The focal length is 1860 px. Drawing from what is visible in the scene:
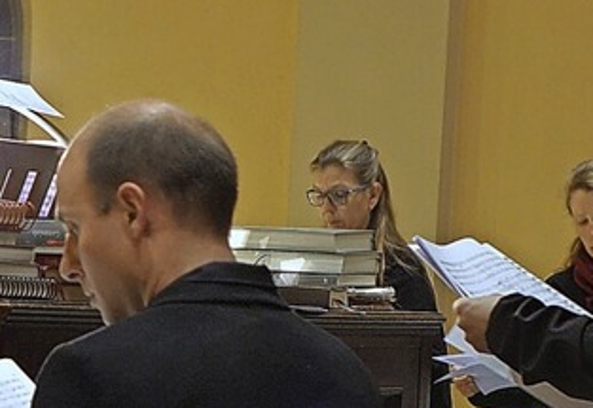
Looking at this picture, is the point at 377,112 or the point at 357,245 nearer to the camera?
the point at 357,245

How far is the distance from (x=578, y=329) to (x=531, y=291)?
0.32m

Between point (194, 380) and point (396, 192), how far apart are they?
16.5ft

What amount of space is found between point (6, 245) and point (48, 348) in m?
0.19

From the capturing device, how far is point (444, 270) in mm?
2958

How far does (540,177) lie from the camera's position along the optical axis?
6.85 meters

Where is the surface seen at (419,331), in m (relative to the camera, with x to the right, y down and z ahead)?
(0.21, 0.22, 3.20)

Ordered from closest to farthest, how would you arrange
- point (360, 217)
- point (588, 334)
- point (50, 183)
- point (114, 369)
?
point (114, 369) → point (588, 334) → point (50, 183) → point (360, 217)

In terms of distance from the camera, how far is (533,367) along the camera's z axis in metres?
2.78

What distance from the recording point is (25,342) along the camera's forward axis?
2.66m

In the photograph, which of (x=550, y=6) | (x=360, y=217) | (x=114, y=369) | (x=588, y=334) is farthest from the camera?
(x=550, y=6)

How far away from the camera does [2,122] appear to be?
8056 mm

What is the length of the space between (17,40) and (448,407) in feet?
13.2

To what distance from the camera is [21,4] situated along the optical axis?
8.23 meters

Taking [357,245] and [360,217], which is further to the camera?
[360,217]

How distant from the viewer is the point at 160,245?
2018 millimetres

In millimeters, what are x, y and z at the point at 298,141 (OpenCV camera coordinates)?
(7, -241, 7188)

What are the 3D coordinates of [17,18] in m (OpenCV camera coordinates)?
(-1.24, -0.83, 8.26)

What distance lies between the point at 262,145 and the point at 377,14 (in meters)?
0.72

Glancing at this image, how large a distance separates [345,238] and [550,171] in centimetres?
358

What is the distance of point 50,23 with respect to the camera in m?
7.71

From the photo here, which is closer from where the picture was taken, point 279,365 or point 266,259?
point 279,365

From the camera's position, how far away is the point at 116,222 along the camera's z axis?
2014 millimetres
